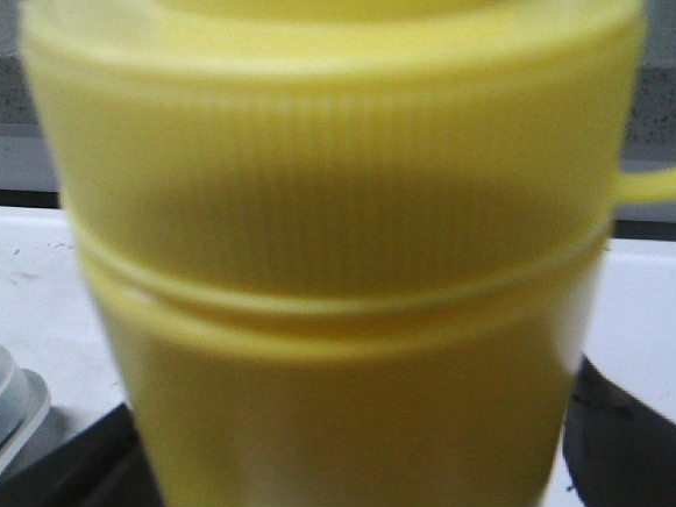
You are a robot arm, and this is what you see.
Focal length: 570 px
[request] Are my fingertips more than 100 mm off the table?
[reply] no
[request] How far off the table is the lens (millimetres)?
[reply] approx. 173 mm
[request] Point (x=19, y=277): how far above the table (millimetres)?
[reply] approx. 0 mm
